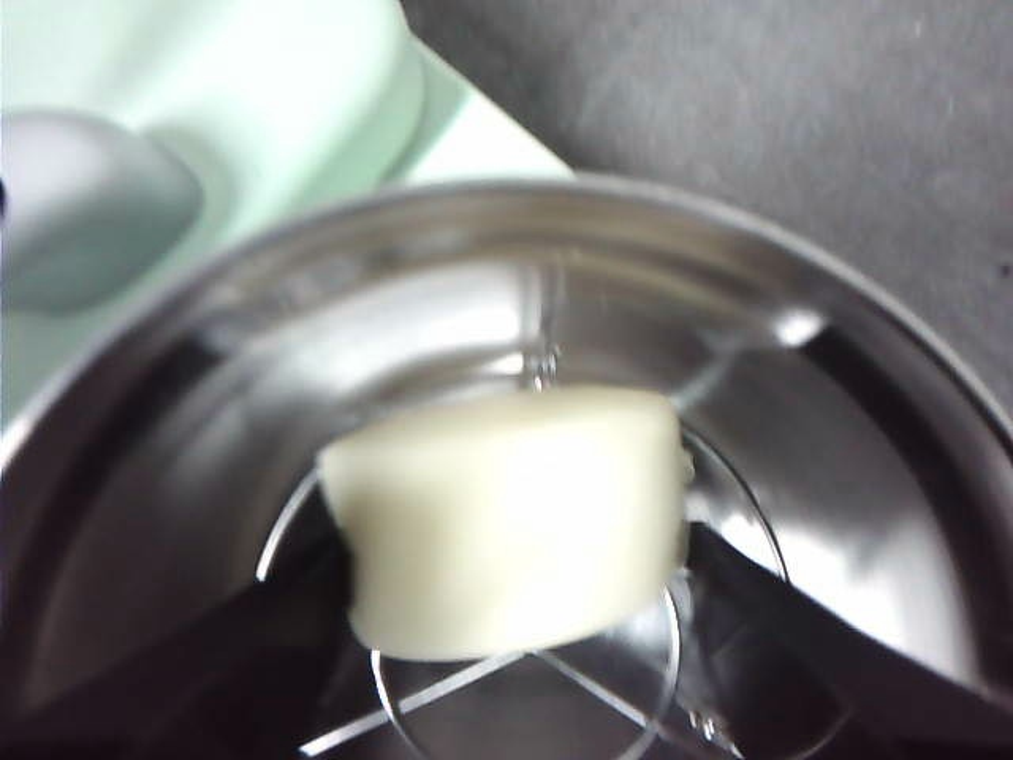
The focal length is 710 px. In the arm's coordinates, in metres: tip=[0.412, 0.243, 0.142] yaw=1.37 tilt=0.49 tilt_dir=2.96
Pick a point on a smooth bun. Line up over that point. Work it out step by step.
Smooth bun: pixel (508, 523)
Spot straight below the gripper: (524, 548)
Offset right in the picture ≈ -0.002 m
Offset up in the picture ≈ 0.007 m
Picture right, in the arm's axes = (cos(yaw), sin(yaw)) = (cos(1.37), sin(1.37)) = (0.199, 0.980)
Picture up, in the arm's axes = (-sin(yaw), cos(yaw)) = (-0.980, 0.199)
Move = offset right · picture right + offset up · picture up = -0.002 · (0.199, 0.980) + 0.007 · (-0.980, 0.199) = (-0.007, -0.001) m
Goal = tip + move = (0.412, 0.243) + (-0.007, -0.001) = (0.405, 0.242) m
Distance to move = √((-0.007)² + (-0.001)²) = 0.007 m
Lined up before moving (within 0.02 m)? 0.007 < 0.02, so yes
